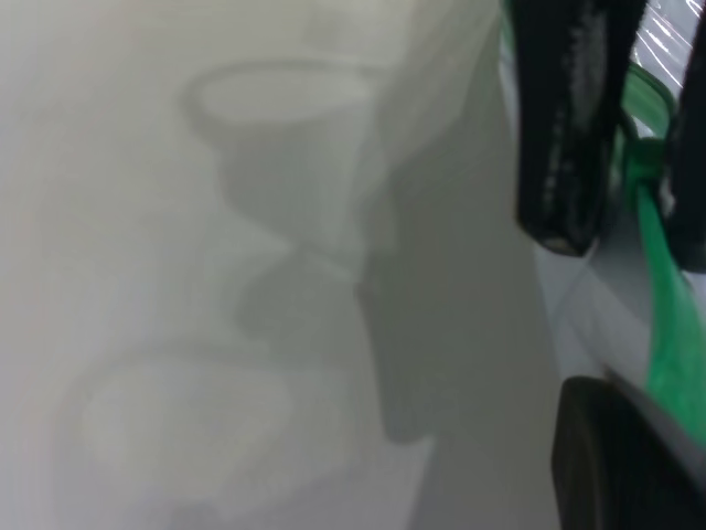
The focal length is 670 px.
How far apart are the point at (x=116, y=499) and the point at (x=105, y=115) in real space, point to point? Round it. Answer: About 14 centimeters.
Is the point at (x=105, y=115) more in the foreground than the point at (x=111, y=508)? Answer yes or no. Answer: No.
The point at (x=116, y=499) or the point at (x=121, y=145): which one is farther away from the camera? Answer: That's the point at (x=121, y=145).
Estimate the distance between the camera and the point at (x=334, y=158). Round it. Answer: 25 centimeters.
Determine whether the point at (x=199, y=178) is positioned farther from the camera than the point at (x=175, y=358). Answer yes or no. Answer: Yes.
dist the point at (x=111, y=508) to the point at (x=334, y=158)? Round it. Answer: About 14 centimeters apart.
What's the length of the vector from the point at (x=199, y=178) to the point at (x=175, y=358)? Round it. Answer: Just about 7 centimeters.
